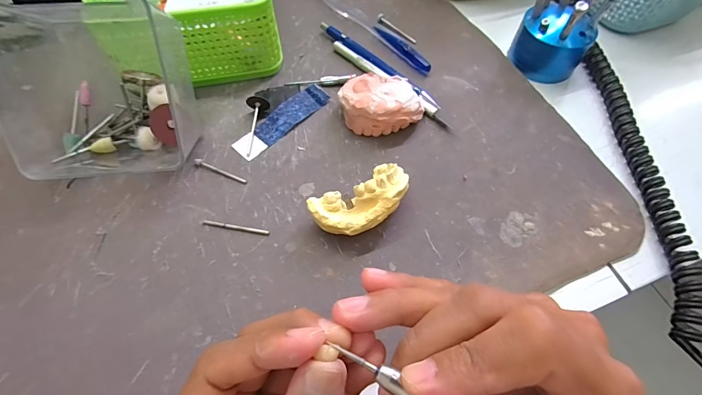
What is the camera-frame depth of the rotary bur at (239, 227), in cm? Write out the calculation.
Opposite edges: (201, 221), (269, 233)
Physical span parallel to the image plane ≈ 4.5 cm
Span in pixels = √((269 - 201)² + (233 - 221)²) = 69 px
Focal length ≈ 360 px
Depth = focal length · physical span / span in pixels = 360 · 4.5 / 69 = 23.5 cm
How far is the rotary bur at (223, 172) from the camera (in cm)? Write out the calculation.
Opposite edges: (193, 160), (247, 181)
Physical span parallel to the image plane ≈ 4.1 cm
Span in pixels = √((247 - 193)² + (181 - 160)²) = 58 px
Depth = focal length · physical span / span in pixels = 360 · 4.1 / 58 = 25.4 cm
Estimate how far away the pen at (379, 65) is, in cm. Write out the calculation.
Opposite edges: (321, 27), (439, 108)
Physical span parallel to the image plane ≈ 12.4 cm
Span in pixels = √((439 - 321)² + (108 - 27)²) = 143 px
Depth = focal length · physical span / span in pixels = 360 · 12.4 / 143 = 31.2 cm
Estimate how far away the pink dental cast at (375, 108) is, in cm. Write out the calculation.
Opposite edges: (340, 105), (422, 105)
Physical span parallel to the image plane ≈ 6.2 cm
Span in pixels = 422 - 340 = 82 px
Depth = focal length · physical span / span in pixels = 360 · 6.2 / 82 = 27.2 cm
